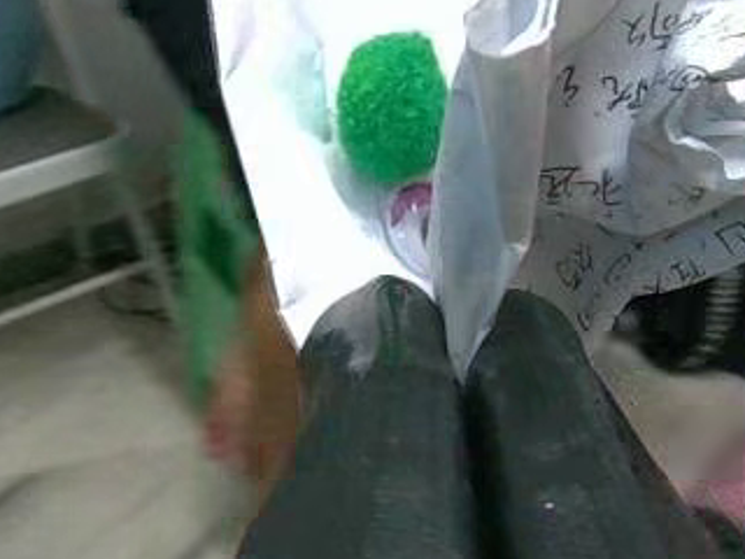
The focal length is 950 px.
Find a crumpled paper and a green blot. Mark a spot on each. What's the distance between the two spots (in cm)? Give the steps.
Crumpled paper: at (650, 85), depth: about 10.5 cm
Green blot: at (392, 105), depth: about 11.6 cm
Offset across the image: about 2.8 cm
Depth offset = 11.6 - 10.5 = 1.1 cm
Straight-line distance = sqrt(offset across the image^2 + depth offset^2) = sqrt(2.8^2 + 1.1^2) = 3.0 cm
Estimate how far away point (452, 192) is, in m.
0.091
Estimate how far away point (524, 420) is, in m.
0.068
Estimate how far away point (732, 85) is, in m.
0.100
